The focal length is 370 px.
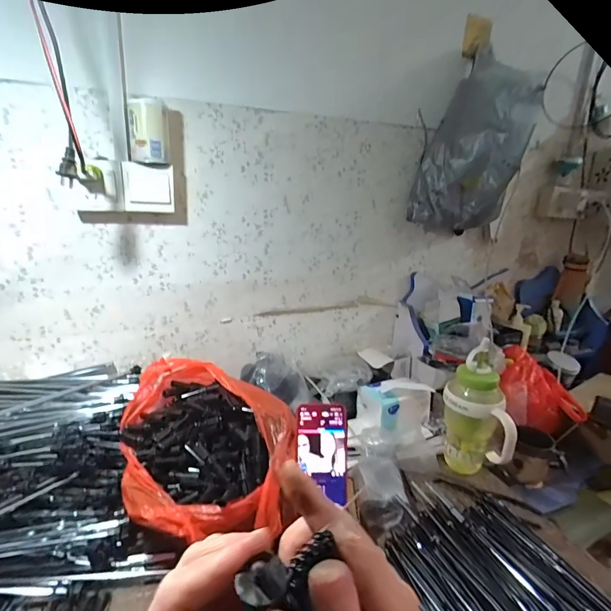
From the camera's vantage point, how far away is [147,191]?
69.2cm

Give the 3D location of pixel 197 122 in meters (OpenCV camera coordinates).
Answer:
(-0.208, -0.352, 0.720)

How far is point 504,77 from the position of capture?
81.5 cm

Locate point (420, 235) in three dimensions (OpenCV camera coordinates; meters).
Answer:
(0.308, -0.188, 1.001)

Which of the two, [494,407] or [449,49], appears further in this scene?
[449,49]

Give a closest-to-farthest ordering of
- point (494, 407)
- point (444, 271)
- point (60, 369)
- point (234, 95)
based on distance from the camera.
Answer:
point (494, 407), point (60, 369), point (234, 95), point (444, 271)

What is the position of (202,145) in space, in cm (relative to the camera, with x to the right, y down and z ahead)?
(-20.3, -31.6, 73.9)

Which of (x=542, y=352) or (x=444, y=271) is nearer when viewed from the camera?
(x=444, y=271)

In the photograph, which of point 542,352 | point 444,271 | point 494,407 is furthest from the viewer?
point 542,352

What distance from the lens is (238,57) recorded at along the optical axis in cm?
81.7

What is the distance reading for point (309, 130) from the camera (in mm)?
805

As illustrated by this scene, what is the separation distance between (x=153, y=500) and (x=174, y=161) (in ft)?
1.912

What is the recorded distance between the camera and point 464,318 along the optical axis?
1.006 m

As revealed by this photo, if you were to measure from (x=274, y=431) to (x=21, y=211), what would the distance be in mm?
587

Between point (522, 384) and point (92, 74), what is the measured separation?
1.062 m

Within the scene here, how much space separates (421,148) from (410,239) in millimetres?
224

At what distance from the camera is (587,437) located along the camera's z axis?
0.880 metres

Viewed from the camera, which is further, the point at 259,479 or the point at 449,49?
the point at 449,49

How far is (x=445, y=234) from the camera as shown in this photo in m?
1.017

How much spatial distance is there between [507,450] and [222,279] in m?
0.650

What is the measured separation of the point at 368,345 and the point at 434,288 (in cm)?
23.6

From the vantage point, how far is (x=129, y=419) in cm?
62.2

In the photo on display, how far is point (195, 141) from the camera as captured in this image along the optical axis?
731 millimetres
